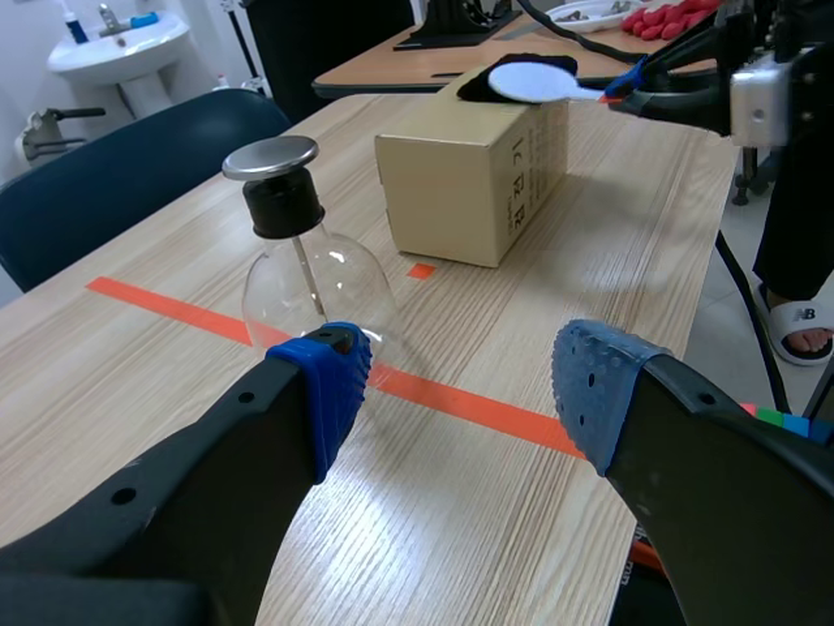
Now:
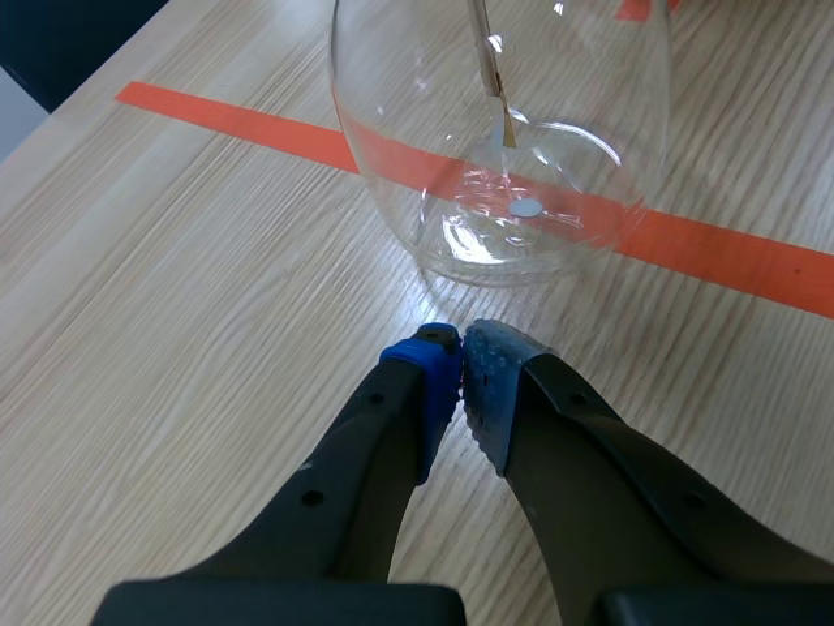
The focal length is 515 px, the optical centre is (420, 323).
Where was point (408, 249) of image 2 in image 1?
hidden
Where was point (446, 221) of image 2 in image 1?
hidden
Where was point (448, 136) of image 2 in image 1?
[304, 330]
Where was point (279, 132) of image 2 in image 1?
[206, 319]
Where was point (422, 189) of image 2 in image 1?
hidden
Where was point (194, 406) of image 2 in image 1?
hidden
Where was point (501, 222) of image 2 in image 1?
hidden
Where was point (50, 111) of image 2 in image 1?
[25, 291]
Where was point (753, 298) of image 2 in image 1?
[434, 410]
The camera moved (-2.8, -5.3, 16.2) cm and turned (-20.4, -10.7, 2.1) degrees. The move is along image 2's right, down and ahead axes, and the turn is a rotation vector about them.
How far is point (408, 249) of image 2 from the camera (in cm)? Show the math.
In image 1: hidden, so can't triangulate
Estimated depth: about 19.8 cm
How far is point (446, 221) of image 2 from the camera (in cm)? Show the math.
In image 1: hidden, so can't triangulate
Estimated depth: about 19.7 cm
